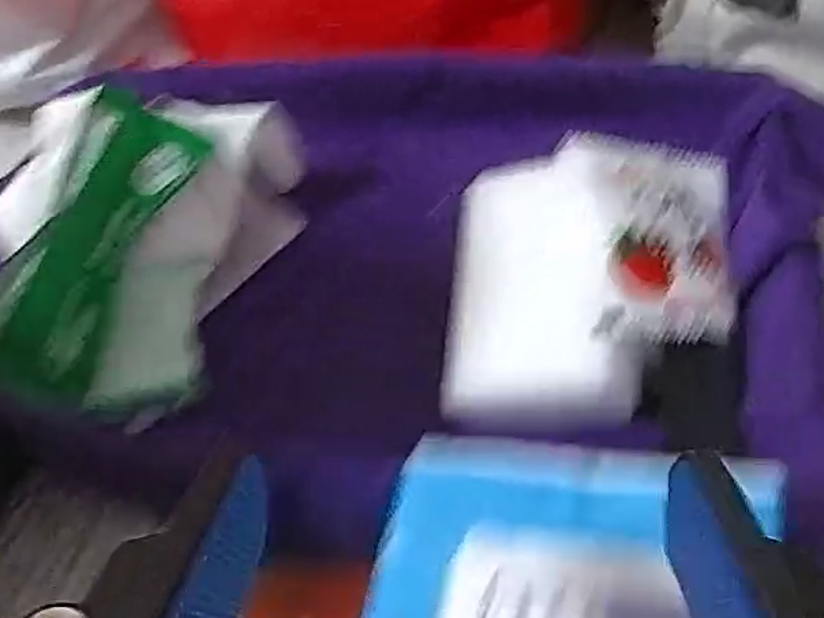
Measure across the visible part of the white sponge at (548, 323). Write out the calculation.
Physical size ~ 8.0 cm
Edge pixels: (538, 430), (563, 165)
Size in pixels = sqrt((563 - 538)**2 + (430 - 165)**2) = 266 px
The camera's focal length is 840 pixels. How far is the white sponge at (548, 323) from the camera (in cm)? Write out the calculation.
Depth = focal length * physical size / size in pixels = 840 * 8.0 / 266 = 25.3 cm
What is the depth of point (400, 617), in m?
0.17
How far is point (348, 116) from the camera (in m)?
0.38
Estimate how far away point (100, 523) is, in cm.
25.5
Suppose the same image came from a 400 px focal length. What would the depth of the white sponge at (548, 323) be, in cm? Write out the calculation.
Depth = focal length * physical size / size in pixels = 400 * 8.0 / 266 = 12.0 cm
